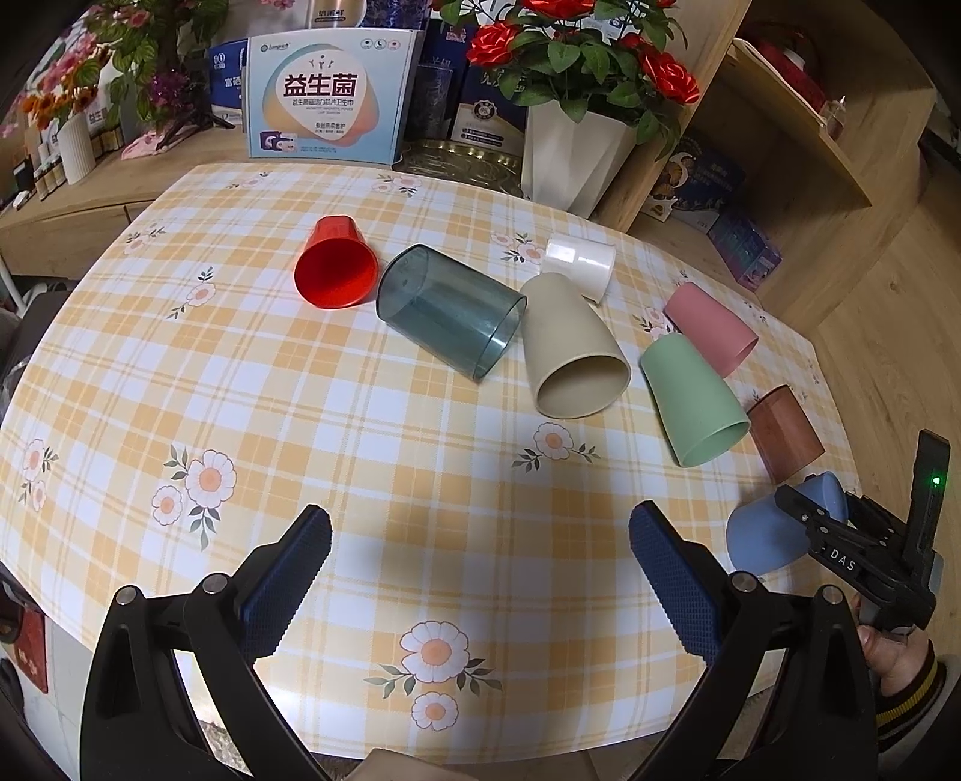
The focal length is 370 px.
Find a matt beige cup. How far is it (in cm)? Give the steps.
Position in the image: (588, 375)
Edges: (525, 284), (597, 411)
Size in pixels = √((597 − 525)² + (411 − 284)²) = 146 px
Actual size ≈ 11.6 cm
Distance = focal length × actual size ÷ size in pixels = 370 × 11.6 ÷ 146 = 29.4 cm
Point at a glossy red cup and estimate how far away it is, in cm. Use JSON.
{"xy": [335, 272], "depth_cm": 28.3}
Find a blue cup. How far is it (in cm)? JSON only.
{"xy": [766, 538], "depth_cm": 21.7}
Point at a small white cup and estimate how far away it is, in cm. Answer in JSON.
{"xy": [585, 261], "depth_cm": 32.2}
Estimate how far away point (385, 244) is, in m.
0.340
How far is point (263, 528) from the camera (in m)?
0.183
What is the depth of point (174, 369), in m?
0.214
